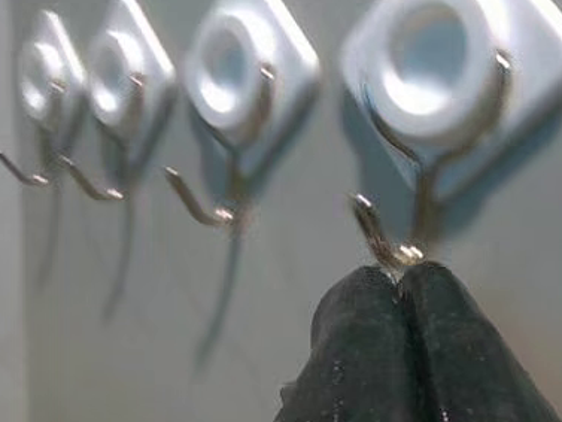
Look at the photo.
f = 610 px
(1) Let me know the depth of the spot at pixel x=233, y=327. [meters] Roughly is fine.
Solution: about 0.16 m
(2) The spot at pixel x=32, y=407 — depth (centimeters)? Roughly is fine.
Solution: about 28 cm
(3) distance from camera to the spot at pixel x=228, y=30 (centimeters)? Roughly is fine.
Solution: about 15 cm
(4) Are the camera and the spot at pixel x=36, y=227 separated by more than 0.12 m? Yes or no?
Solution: yes
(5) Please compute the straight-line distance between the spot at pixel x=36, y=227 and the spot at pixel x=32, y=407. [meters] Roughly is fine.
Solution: about 0.08 m
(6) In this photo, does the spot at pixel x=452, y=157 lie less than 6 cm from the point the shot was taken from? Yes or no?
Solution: no
